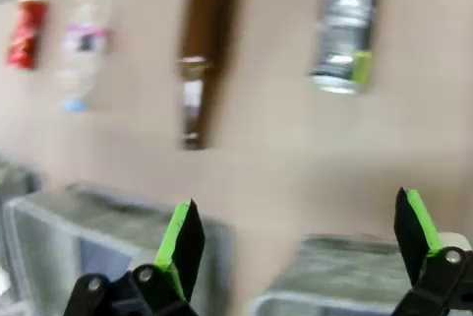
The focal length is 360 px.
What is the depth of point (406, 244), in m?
0.124
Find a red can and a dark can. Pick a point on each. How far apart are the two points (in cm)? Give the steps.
Red can: at (26, 31), depth ~ 48.5 cm
Dark can: at (344, 29), depth ~ 30.1 cm
Difference in the image plane ~ 49.9 cm
Depth difference = 48.5 - 30.1 = 18.4 cm
Total distance = sqrt(difference in the image plane**2 + depth difference**2) = sqrt(49.9**2 + 18.4**2) = 53.2 cm
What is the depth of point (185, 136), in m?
0.365
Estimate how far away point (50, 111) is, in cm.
49.5
